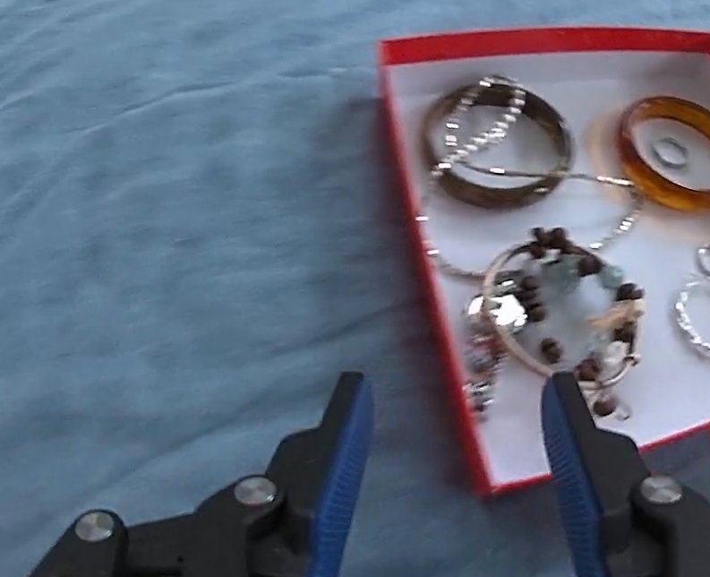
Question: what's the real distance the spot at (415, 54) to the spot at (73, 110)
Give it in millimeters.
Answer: 199 mm

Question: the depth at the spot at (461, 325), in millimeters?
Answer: 211 mm

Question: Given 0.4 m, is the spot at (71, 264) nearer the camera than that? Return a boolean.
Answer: true

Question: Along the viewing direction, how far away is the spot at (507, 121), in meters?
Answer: 0.248 m

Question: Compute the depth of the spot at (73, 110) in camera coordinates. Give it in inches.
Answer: 11.0 in

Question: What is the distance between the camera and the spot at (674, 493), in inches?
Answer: 2.7 in

